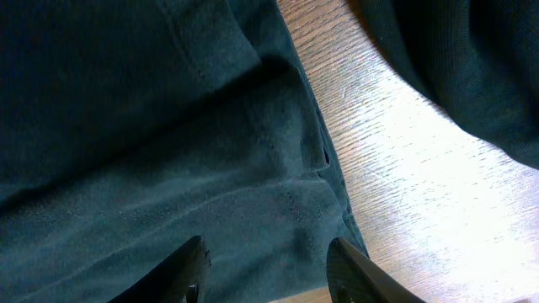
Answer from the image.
Laterally, the dark cloth located at 167,147 lies away from the gripper tips by 4.3 centimetres left.
Counting only the direction the gripper points, the dark cloth located at 167,147 is ahead of the jaw tips by 3.5 centimetres.
The tool-frame vertical offset from the gripper line to the dark cloth located at 167,147 comes out to 2.4 centimetres up.
